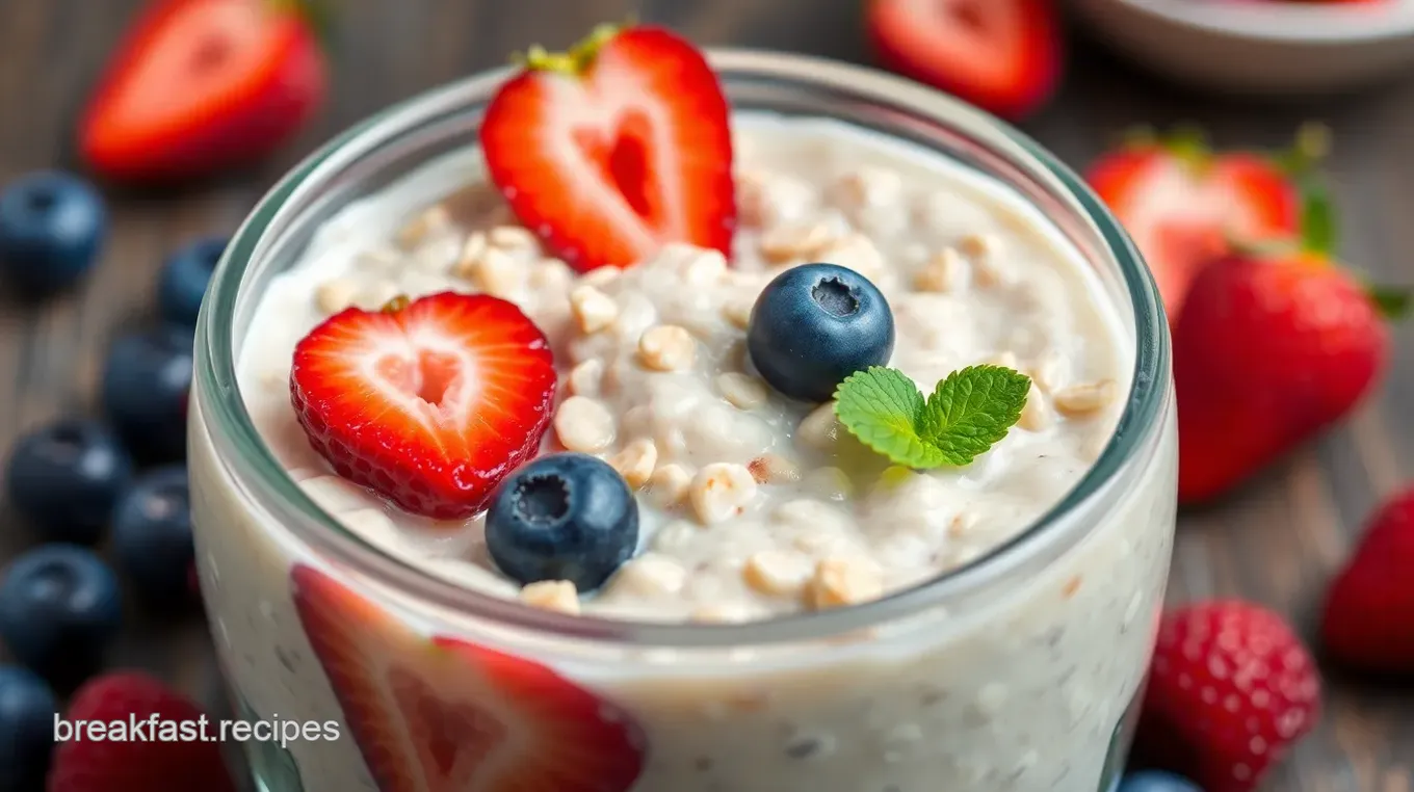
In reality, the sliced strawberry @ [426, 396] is 26 millimeters wide.
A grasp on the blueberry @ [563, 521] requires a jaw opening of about 14 millimeters.
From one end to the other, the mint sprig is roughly 18 millimeters.
